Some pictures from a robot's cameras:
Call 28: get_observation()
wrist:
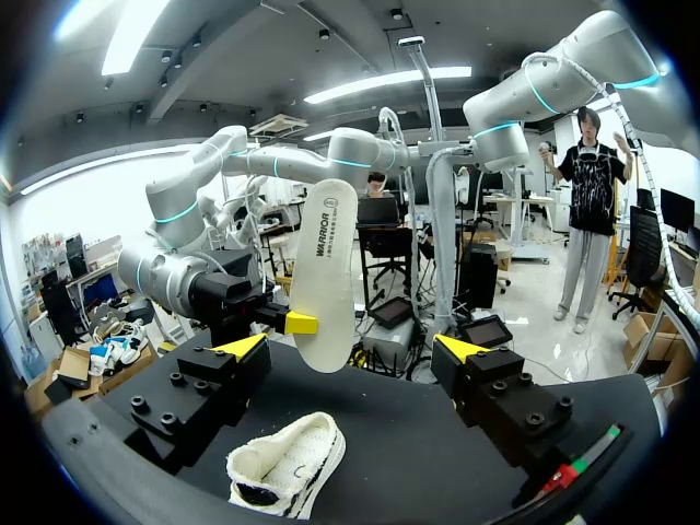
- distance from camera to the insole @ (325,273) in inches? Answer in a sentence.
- It's about 10.9 inches away.
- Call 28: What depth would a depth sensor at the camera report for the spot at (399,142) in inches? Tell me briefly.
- Close to 33.3 inches.
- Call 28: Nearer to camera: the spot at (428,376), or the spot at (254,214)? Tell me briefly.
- Going with the spot at (428,376).
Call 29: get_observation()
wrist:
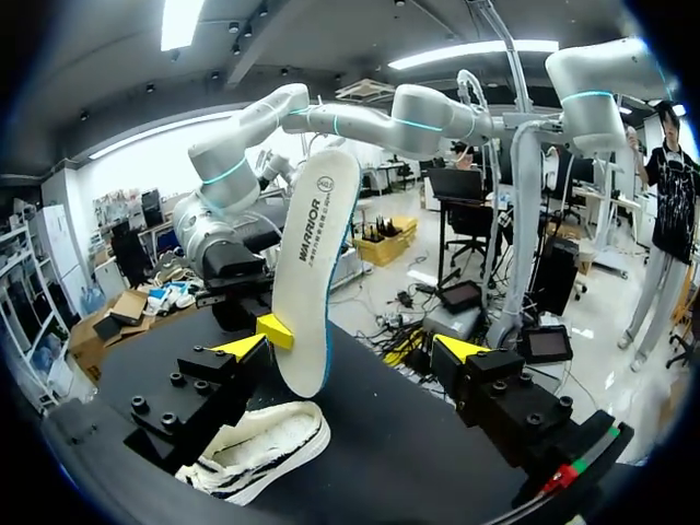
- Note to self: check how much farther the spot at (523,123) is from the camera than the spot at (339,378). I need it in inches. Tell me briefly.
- 5.7 inches behind.
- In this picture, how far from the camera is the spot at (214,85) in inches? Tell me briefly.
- Around 109.9 inches.
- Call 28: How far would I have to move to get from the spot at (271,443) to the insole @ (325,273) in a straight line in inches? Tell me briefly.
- About 9.2 inches.
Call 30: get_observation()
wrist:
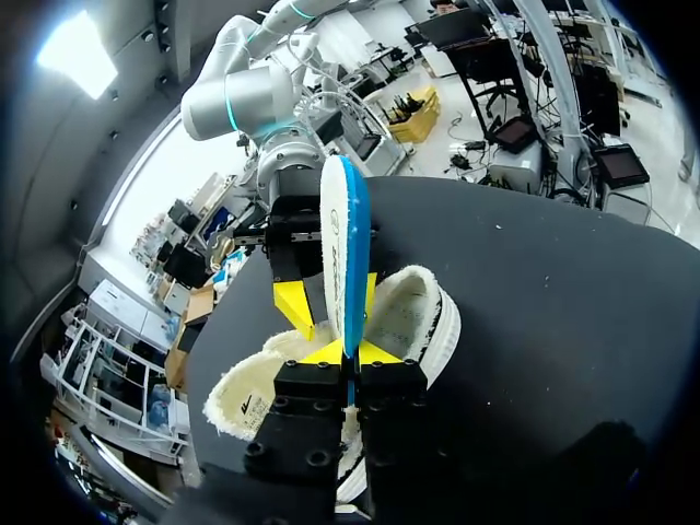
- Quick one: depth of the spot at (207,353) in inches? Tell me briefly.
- Estimated at 17.4 inches.
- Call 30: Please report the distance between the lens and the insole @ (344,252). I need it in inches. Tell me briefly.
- 3.4 inches, roughly.
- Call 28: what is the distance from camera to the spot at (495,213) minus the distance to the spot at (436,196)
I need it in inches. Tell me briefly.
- by 140.4 inches
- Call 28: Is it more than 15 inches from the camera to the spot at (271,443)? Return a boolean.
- false
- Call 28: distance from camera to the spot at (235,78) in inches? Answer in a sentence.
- I'd estimate 106.7 inches.
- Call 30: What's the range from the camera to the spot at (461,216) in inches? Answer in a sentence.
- The camera is 9.2 inches from the spot at (461,216).
